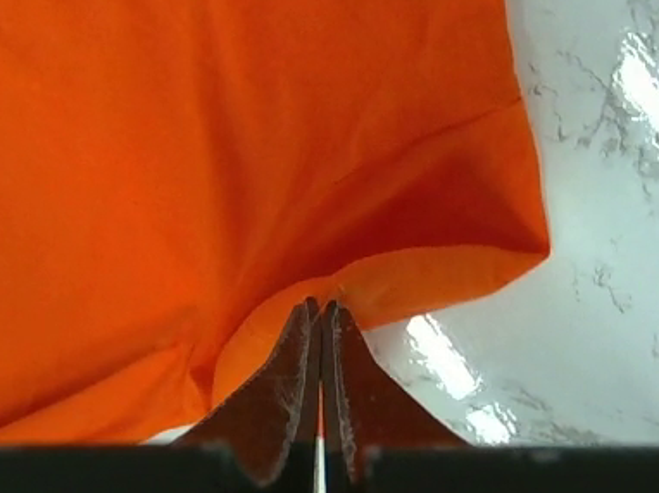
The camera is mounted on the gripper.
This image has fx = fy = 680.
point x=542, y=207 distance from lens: 9.1 in.
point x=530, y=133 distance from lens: 8.9 in.
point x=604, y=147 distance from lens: 8.7 in.
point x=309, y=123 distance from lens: 9.7 in.
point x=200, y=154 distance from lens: 10.4 in.
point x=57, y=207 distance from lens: 11.6 in.
